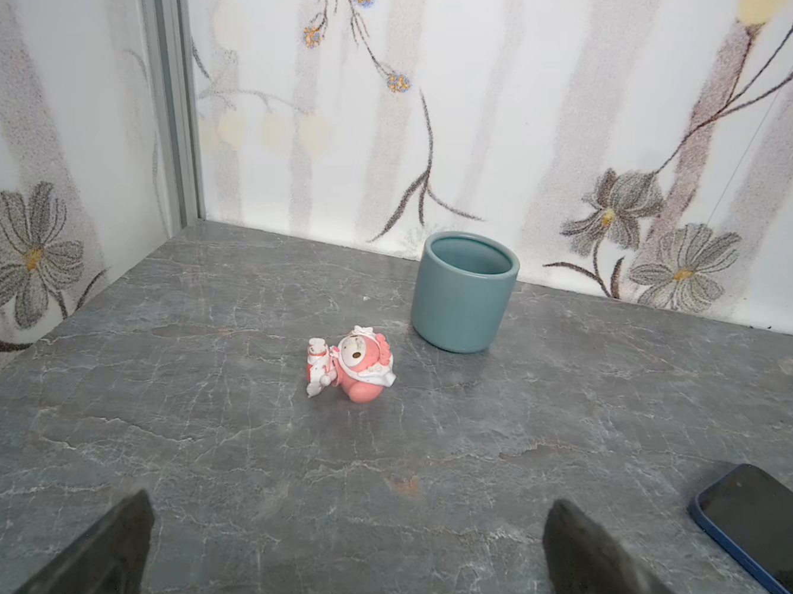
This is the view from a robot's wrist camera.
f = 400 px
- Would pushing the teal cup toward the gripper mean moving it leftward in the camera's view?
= yes
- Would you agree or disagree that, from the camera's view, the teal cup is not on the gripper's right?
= disagree
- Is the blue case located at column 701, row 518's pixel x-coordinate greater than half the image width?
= yes
